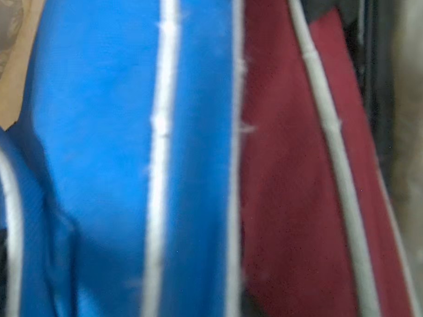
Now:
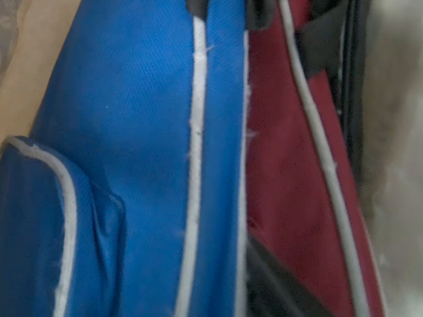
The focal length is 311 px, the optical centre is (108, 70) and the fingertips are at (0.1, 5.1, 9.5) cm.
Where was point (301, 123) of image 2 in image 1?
[299, 74]
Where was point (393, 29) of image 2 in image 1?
out of view
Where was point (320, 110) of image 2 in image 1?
[323, 57]
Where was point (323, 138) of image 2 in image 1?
[325, 90]
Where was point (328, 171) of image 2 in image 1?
[330, 131]
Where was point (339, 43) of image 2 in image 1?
out of view
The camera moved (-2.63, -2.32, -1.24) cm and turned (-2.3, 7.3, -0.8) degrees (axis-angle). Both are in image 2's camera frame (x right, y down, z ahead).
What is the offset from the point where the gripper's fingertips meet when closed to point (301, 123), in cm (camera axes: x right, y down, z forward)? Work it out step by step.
Match in image 1: (299, 74)
Lens distortion: small
Without the rotation = (299, 74) rotated by (2.3, -7.3, 0.8) degrees = (248, 64)
Parallax in y = 64 - 123 = -59 px
Pixels from centre = 64 - 70 = -6 px
Depth = (focal length * move down - pixels from centre * move ahead) / parallax = (311 * (-2.32) - (-6) * (-1.24)) / (-59) = (-721.52 - 7.44) / (-59) = -728.96 / (-59) = 12.4 cm
Right of the camera = (x - centre x) * depth / focal length = (301 - 108) * 12.4 / 311 = 7.7 cm
Down from the camera = (y - centre y) * depth / focal length = (123 - 70) * 12.4 / 311 = 2.1 cm
Offset = (right, down, depth) - fingertips = (7.7, 2.1, 12.4) - (0.1, 5.1, 9.5) = (7.6, -3.0, 2.9) cm
If I closed now, would that point be between the fingertips? no
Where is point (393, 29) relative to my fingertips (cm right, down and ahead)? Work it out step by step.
Match in image 1: out of view, so can't triangulate
Estimated depth ≈ 14.3 cm
Right of the camera = (x - centre x) * depth / focal length = (393 - 108) * 14.3 / 311 = 13.1 cm
Down from the camera = (y - centre y) * depth / focal length = (29 - 70) * 14.3 / 311 = -1.9 cm
Offset = (right, down, depth) - fingertips = (13.1, -1.9, 14.3) - (0.1, 5.1, 9.5) = (13.0, -7.0, 4.8) cm
If I closed now, would that point be between the fingertips? no
